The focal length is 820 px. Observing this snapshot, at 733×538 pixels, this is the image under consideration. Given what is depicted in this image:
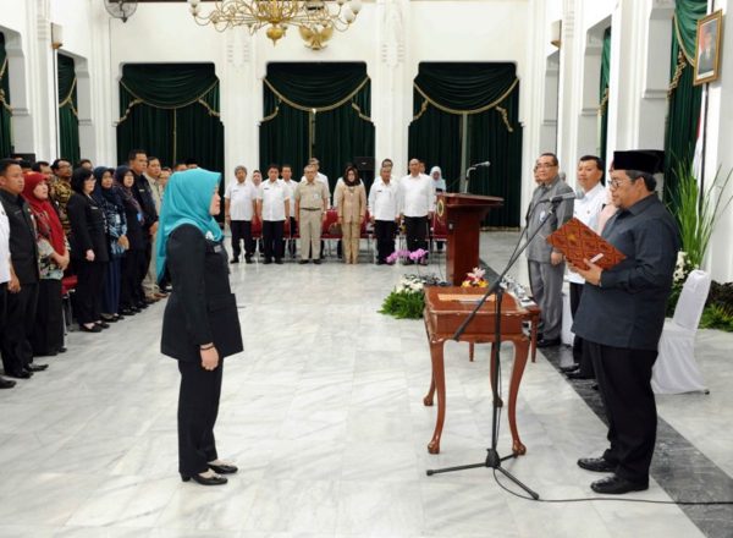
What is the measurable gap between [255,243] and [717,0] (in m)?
6.90

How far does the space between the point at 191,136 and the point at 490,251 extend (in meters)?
6.40

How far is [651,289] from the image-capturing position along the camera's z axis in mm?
3318

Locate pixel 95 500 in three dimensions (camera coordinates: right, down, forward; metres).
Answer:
(-1.09, 0.93, 3.33)

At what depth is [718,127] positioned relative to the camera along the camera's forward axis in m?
7.33

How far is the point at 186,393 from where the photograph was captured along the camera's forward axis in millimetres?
3359

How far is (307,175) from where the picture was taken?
11.0m

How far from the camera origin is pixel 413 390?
4996 millimetres

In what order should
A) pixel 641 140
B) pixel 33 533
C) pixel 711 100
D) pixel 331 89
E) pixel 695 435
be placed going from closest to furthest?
pixel 33 533 → pixel 695 435 → pixel 711 100 → pixel 641 140 → pixel 331 89

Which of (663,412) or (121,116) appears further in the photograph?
(121,116)

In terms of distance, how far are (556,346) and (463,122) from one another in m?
9.87

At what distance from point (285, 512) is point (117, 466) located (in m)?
0.95

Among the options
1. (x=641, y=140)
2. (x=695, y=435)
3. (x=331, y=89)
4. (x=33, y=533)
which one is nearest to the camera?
(x=33, y=533)

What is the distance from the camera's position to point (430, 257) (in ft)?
38.5

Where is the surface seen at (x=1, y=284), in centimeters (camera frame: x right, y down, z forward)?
(-218, 9, 494)

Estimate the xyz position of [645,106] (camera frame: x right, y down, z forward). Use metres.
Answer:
(3.17, -1.84, 9.35)

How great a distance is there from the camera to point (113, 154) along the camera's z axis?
15.5 metres

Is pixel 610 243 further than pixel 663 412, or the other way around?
pixel 663 412

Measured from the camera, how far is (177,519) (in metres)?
3.15

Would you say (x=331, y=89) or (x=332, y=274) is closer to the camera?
(x=332, y=274)

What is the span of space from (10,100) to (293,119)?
5.21 metres

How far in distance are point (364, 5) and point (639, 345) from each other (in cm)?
1250

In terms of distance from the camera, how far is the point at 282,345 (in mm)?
6297
